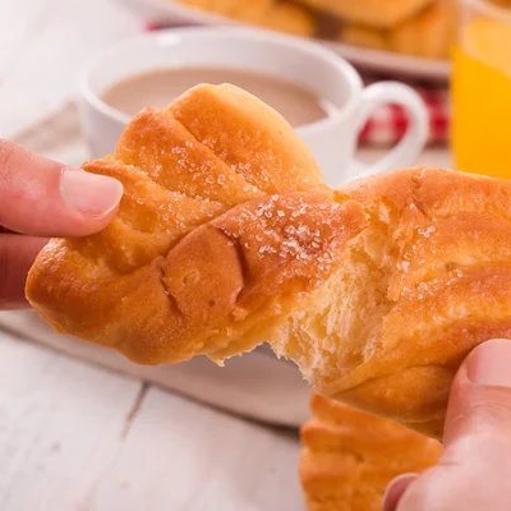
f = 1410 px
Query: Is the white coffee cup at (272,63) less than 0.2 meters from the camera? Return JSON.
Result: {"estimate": false}
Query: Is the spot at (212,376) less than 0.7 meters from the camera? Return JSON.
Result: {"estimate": true}
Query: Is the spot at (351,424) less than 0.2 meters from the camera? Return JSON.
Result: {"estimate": false}
